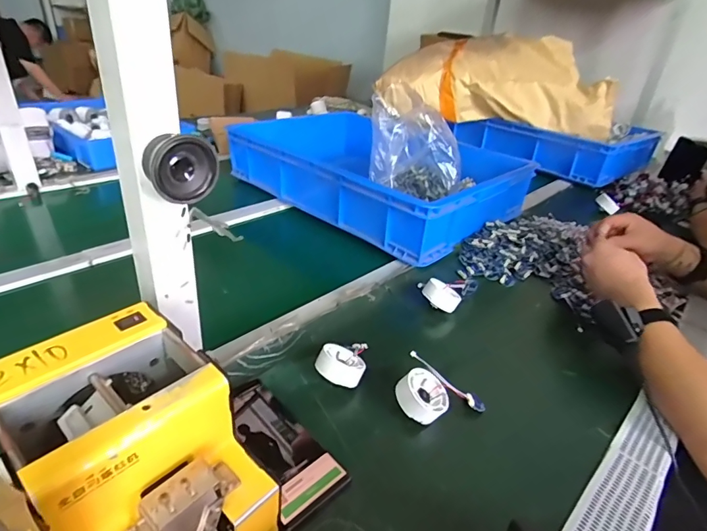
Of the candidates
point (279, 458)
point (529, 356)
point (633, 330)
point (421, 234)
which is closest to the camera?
point (279, 458)

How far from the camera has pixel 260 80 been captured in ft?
7.912

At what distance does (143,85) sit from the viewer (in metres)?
0.313

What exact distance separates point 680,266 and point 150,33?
83.7 cm

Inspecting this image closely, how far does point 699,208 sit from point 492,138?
56.2 centimetres

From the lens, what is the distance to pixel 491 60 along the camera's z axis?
1.219 m

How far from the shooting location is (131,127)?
12.60 inches

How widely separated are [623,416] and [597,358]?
0.105 metres

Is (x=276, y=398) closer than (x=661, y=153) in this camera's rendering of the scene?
Yes

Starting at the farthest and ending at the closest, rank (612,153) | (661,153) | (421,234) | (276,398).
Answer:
1. (661,153)
2. (612,153)
3. (421,234)
4. (276,398)

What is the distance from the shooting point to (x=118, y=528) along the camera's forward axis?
27.2cm

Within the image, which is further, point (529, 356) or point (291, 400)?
point (529, 356)

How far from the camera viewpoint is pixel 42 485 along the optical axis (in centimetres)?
22.8

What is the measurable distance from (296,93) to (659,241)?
200.7 cm

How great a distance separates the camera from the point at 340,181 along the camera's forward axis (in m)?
0.788

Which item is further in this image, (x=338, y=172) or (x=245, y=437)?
(x=338, y=172)

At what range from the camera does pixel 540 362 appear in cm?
58.6

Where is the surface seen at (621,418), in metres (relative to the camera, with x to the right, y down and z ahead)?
(0.303, 0.173, 0.484)

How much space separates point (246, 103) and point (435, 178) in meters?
2.014

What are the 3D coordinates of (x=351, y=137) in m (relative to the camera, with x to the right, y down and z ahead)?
(-0.005, -0.377, 1.259)

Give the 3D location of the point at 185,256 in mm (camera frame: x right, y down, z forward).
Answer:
(-158, -8, 401)

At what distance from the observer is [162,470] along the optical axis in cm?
29.8

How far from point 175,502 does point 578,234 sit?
88.2 cm
